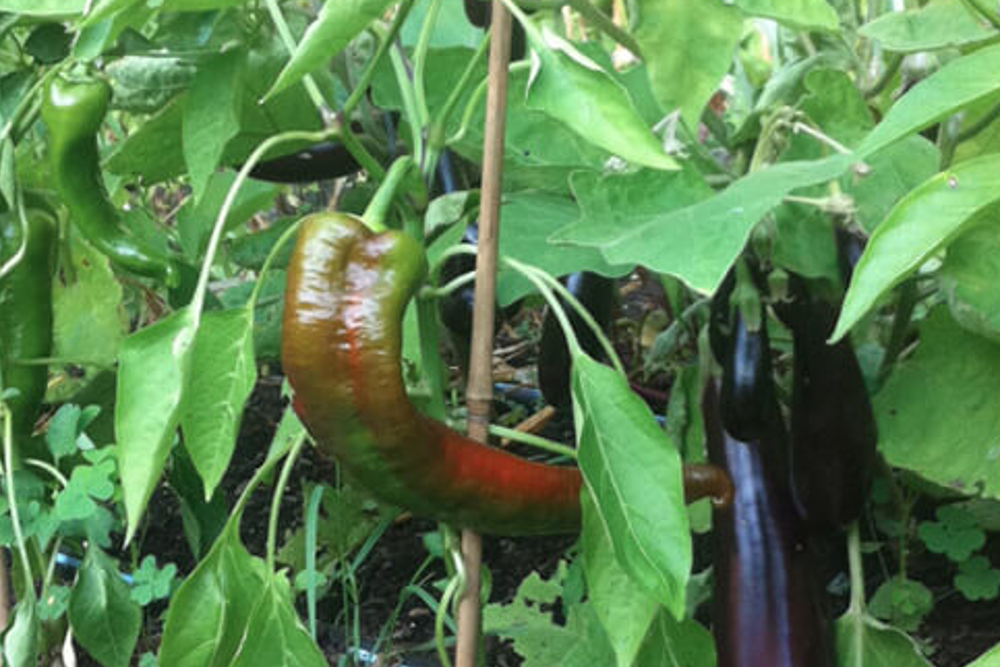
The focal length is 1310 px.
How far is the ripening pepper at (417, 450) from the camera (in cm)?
78.4
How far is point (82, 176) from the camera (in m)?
1.077
